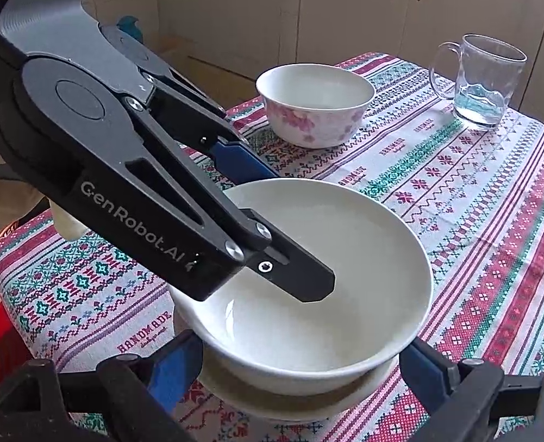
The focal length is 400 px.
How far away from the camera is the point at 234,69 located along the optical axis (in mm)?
1551

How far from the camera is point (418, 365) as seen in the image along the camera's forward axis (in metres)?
0.12

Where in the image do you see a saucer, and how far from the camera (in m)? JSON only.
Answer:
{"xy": [262, 402], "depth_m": 0.131}

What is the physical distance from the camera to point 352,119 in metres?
0.34

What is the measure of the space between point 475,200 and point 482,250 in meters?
0.06

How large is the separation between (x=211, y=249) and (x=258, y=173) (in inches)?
3.99

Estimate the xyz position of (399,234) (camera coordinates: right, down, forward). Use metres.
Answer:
(0.055, 0.006, 0.170)

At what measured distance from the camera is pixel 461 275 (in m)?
0.27

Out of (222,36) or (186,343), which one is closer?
(186,343)

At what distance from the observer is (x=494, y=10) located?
77.4cm

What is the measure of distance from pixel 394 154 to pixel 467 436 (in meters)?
0.34

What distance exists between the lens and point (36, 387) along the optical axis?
74mm

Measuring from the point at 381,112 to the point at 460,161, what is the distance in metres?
0.11

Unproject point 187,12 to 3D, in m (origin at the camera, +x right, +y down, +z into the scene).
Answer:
(-0.376, -0.901, 1.565)

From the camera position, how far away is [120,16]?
1.54m

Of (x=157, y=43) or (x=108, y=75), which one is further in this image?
(x=157, y=43)

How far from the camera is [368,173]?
0.35 m

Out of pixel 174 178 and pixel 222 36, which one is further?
pixel 222 36
